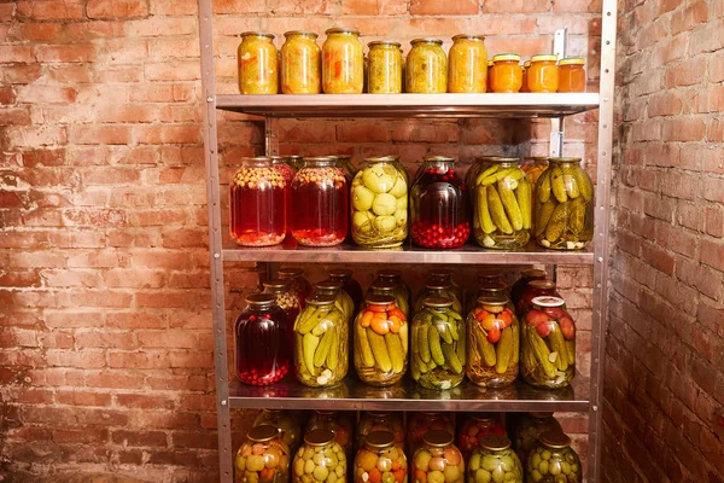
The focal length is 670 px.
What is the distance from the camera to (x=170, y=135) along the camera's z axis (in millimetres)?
2211

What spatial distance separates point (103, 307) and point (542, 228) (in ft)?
5.00

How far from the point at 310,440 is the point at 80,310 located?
1.09 m

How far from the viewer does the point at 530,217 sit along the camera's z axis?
66.7 inches

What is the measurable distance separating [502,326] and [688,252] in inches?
20.9

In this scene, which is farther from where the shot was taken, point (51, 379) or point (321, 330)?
point (51, 379)

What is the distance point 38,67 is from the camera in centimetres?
222

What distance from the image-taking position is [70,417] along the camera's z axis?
240 cm

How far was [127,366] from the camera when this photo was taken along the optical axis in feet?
7.72

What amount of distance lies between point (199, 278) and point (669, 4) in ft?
5.47

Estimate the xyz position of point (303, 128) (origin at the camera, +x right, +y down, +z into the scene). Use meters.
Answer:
(-0.19, -0.37, 2.18)

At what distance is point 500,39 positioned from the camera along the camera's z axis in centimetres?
209

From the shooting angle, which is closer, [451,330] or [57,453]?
[451,330]

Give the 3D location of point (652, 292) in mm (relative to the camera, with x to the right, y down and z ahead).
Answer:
(857, 152, 1965)

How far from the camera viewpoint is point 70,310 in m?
2.34

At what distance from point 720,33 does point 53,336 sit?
2252mm

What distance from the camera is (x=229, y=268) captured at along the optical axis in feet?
7.41

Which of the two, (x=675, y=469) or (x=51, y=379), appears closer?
(x=675, y=469)

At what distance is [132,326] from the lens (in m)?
2.33

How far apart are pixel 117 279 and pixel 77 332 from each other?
9.9 inches

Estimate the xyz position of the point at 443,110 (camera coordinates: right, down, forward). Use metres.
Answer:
(0.23, -0.37, 1.90)
